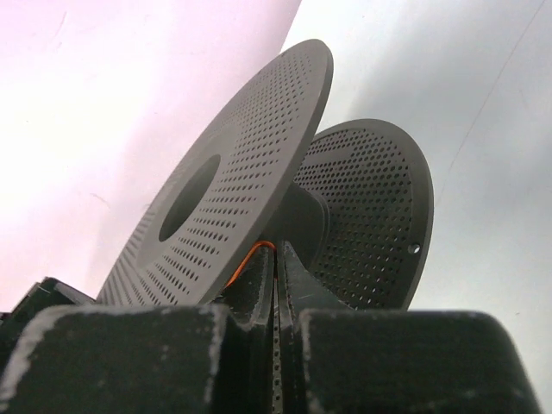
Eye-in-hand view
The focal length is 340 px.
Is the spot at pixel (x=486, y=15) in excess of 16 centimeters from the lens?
Yes.
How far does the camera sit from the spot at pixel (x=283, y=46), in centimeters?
61.6 centimeters.
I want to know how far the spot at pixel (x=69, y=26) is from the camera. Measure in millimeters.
526 millimeters.
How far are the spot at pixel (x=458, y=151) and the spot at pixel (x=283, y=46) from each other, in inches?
17.2 inches.
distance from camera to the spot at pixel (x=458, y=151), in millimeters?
287 millimeters.
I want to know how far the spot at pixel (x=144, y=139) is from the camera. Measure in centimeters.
64.7 centimeters.
